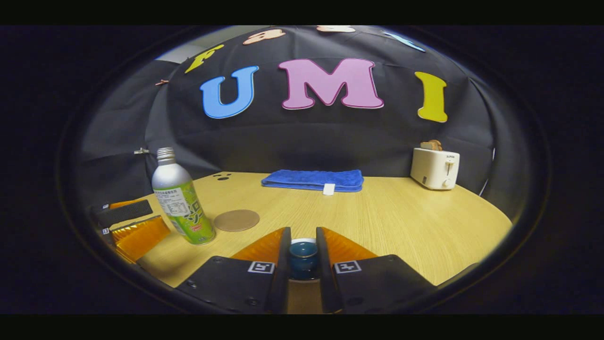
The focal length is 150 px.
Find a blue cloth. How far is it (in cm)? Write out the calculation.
Pixel: (284, 178)
Edge pixels: (262, 180), (363, 180)
Span in pixels = 363 - 262 = 101 px
Real span ≈ 37.2 cm
Depth = focal length * real span / span in pixels = 150 * 37.2 / 101 = 55.2 cm
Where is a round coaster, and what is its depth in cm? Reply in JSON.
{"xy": [238, 220], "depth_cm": 29.3}
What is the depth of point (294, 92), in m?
0.523
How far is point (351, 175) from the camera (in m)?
0.560
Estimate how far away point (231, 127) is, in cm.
65.6
